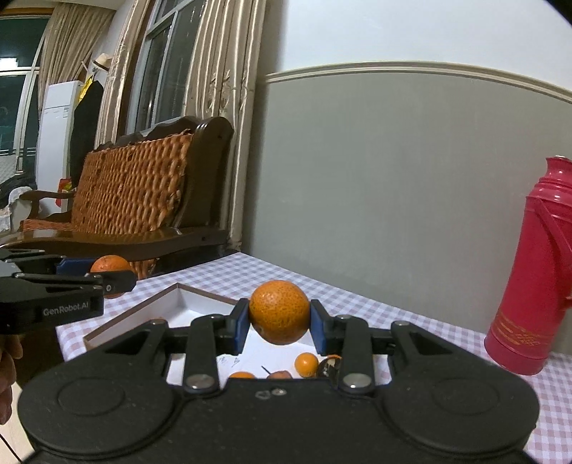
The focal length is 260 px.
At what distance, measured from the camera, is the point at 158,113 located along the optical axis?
4.398ft

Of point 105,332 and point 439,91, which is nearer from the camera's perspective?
point 105,332

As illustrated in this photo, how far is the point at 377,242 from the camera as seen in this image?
58.8 centimetres

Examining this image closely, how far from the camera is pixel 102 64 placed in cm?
152.9

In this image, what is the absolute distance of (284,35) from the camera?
2.245 ft

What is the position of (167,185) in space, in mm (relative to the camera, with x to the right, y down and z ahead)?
(-329, -164, 726)

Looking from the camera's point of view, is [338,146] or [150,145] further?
[150,145]

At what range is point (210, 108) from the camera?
765 mm

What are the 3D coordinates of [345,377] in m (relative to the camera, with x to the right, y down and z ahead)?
(0.017, 0.034, 0.059)

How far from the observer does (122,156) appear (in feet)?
3.426

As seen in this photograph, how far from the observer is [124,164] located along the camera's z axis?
1011 millimetres

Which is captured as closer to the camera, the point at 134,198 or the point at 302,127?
the point at 302,127

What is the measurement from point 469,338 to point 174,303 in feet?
1.839

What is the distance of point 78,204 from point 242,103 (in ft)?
4.758

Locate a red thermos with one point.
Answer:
(536,278)

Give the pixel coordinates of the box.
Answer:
(142, 314)

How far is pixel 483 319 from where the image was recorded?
1.438ft

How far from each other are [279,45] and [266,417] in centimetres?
94.3

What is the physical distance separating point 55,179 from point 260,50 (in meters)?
2.482
